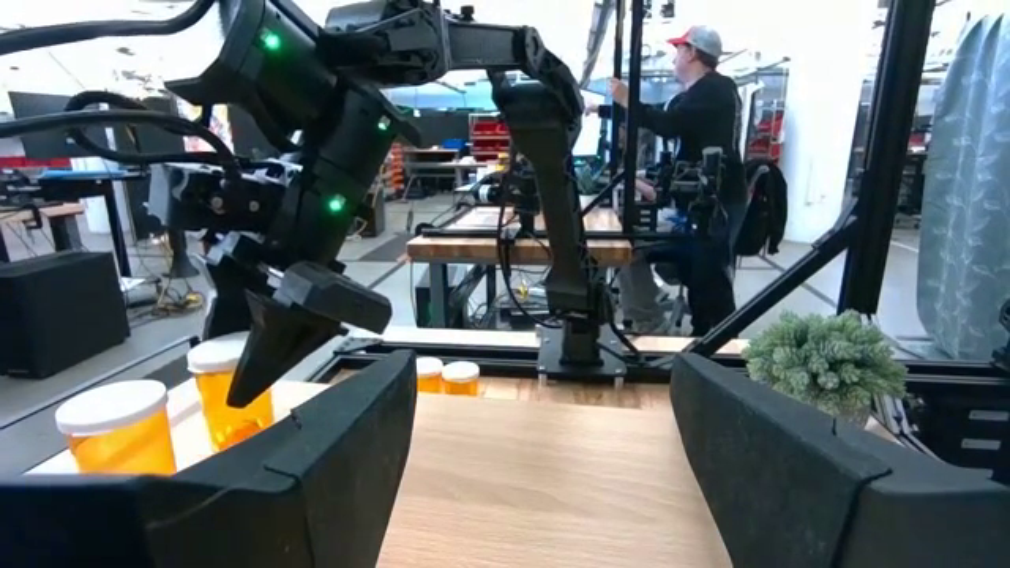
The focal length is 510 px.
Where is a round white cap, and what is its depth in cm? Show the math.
Pixel: (212, 357)
Opposite edges: (189, 355), (242, 351)
Size in pixels = √((242 − 189)² + (355 − 351)²) = 53 px
Real size ≈ 3.2 cm
Depth = focal length × real size ÷ size in pixels = 510 × 3.2 ÷ 53 = 30.8 cm
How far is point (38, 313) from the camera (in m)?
2.594
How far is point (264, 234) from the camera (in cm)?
31.2
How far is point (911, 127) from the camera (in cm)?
61.1
